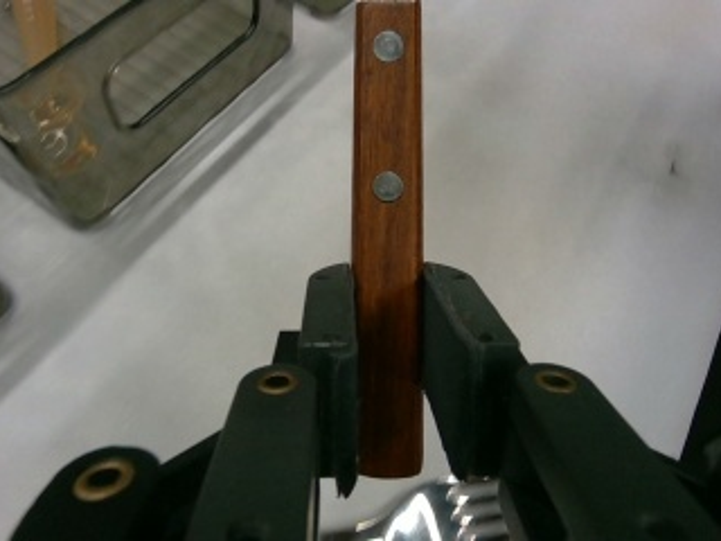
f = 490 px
<question>Need the closer of the handle @ (386, 226) and the spot at (645, 343) to the camera.</question>
<answer>It's the handle @ (386, 226).</answer>
<question>I'm wondering how far the spot at (253, 249) is from the spot at (645, 343).</question>
<answer>roughly 17.1 cm</answer>
<question>How far does the camera sit from the spot at (573, 118)?</question>
<answer>26.5 cm.</answer>
